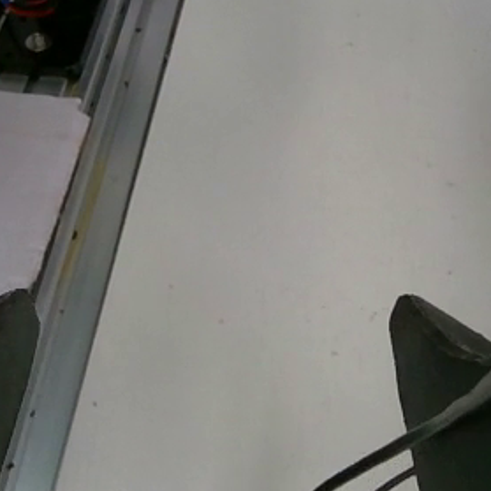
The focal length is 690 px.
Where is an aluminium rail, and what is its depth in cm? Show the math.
Location: (92, 259)
Edge pixels: (57, 232), (114, 248)
Size in the image = sqrt((114 - 57)^2 + (248 - 232)^2) = 59 px
True size ≈ 3.9 cm
Depth = focal length * true size / size in the image = 690 * 3.9 / 59 = 45.6 cm
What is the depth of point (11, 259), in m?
0.41
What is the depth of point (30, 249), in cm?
41.9
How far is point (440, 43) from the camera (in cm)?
52.0
